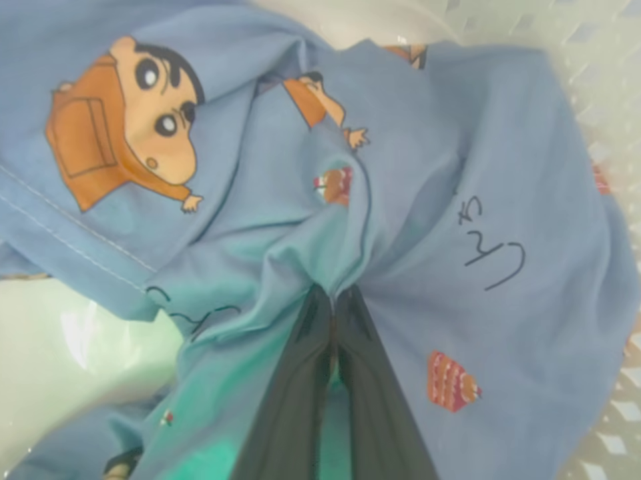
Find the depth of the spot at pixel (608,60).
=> 14.0 cm
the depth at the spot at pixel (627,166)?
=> 14.9 cm
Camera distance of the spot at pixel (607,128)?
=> 14.4 cm
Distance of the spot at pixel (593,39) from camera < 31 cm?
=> yes
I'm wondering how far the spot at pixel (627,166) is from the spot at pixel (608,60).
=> 5.3 cm
